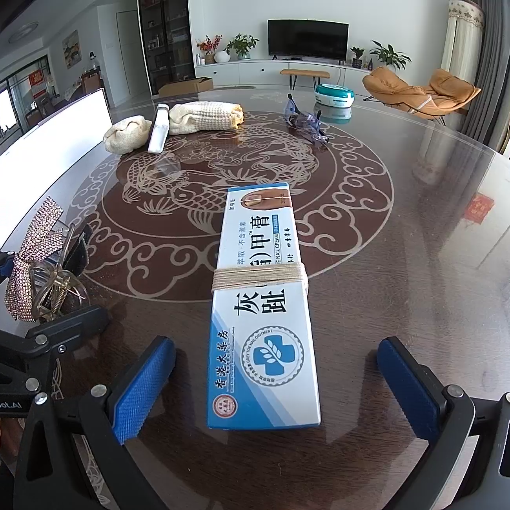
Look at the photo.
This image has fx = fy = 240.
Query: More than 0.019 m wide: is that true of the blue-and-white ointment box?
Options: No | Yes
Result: Yes
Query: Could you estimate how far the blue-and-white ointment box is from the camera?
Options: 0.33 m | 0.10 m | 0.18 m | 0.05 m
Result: 0.10 m
